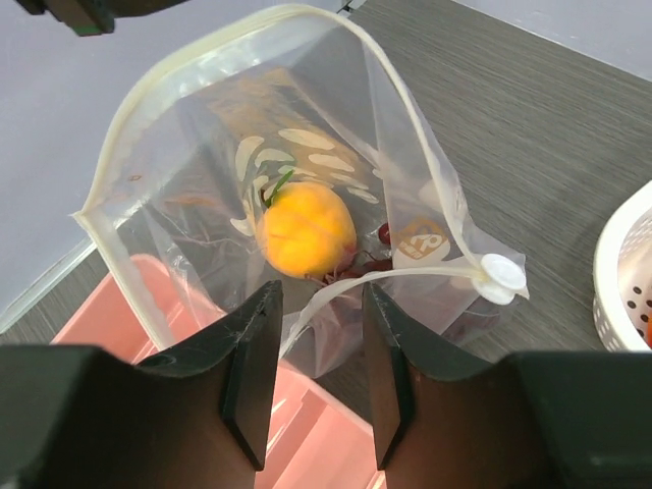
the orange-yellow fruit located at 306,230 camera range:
29.1 centimetres
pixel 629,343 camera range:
21.1 centimetres
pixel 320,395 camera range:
23.9 centimetres
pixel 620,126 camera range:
35.0 centimetres
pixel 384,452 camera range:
9.2 centimetres
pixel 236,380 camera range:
7.7 centimetres
